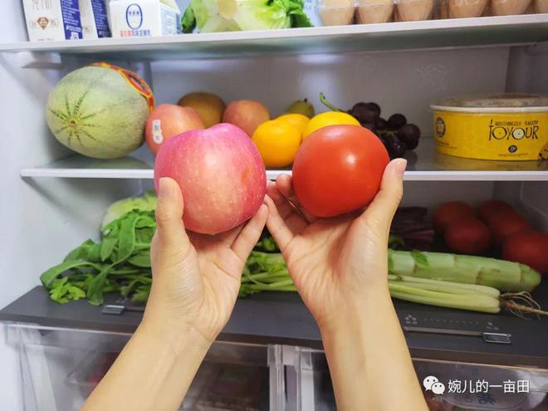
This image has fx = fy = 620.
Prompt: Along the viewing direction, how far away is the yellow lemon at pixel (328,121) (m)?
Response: Roughly 0.75 m

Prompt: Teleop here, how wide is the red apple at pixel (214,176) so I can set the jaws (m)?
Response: Roughly 0.08 m

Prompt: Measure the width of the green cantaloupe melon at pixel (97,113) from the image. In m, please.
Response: Roughly 0.13 m

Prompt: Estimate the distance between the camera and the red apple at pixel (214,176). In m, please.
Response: Roughly 0.57 m

